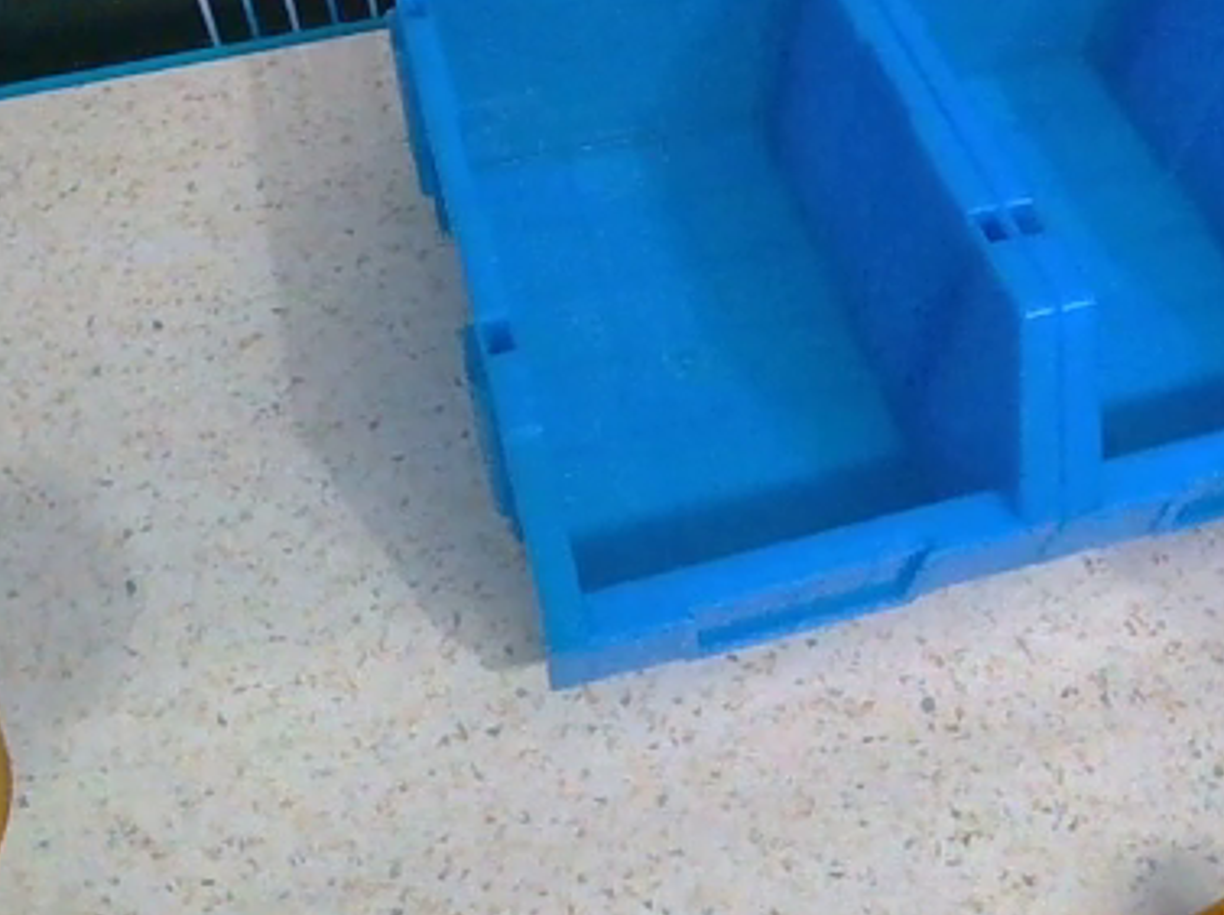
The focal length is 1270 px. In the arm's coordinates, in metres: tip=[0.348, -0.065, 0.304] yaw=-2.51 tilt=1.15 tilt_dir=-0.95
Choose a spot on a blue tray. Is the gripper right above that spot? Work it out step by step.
Blue tray: at (735, 601)
Where the gripper would land: below the image
Offset right in the image ≈ 0.034 m
Offset up in the image ≈ 0.121 m
Image right, in the arm's axes = (cos(yaw), sin(yaw)) = (cos(-2.51), sin(-2.51)) = (-0.807, -0.590)
Image up, in the arm's axes = (-sin(yaw), cos(yaw)) = (0.590, -0.807)
Move = offset right × image right + offset up × image up = 0.034 × (-0.807, -0.590) + 0.121 × (0.590, -0.807) = (0.044, -0.118) m
Target = tip + move = (0.348, -0.065) + (0.044, -0.118) = (0.392, -0.183) m
Length of the move = √(0.044² + (-0.118)²) = 0.126 m
Lined up (within 0.02 m)? 0.126 ≥ 0.02, so no
